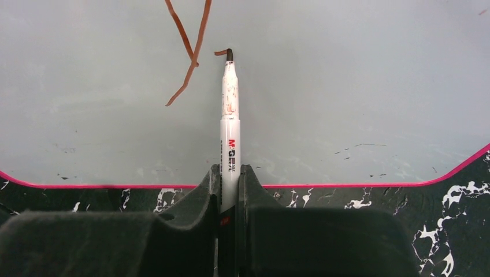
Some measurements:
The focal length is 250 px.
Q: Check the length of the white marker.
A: 7.8 centimeters
